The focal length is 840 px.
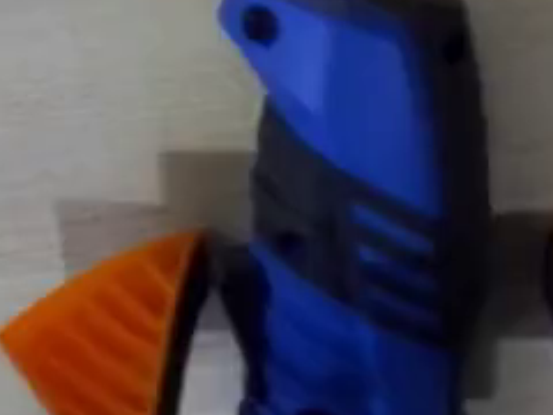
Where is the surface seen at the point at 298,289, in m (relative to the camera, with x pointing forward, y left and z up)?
(0.163, -0.004, -0.016)

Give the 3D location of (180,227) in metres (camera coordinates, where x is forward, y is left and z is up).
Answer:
(0.200, 0.022, -0.005)

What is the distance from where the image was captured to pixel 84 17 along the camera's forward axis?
0.181m

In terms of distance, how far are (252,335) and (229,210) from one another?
31 millimetres

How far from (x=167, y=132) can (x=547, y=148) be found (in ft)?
0.277

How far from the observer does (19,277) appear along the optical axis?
0.209 m

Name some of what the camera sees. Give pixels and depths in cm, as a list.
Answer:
- screwdriver (355,137): 14.8 cm

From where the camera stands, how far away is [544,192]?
18.8cm

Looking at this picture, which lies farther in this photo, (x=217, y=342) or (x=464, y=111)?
(x=217, y=342)

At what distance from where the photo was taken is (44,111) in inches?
7.50

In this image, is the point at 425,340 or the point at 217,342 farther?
the point at 217,342

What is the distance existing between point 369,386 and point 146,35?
0.086 metres

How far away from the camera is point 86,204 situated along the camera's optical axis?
0.199 metres

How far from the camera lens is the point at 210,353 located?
0.215 metres

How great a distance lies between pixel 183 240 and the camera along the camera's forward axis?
0.193 meters

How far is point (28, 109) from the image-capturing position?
0.191 m

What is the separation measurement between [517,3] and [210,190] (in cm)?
7.9

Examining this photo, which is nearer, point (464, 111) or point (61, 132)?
point (464, 111)
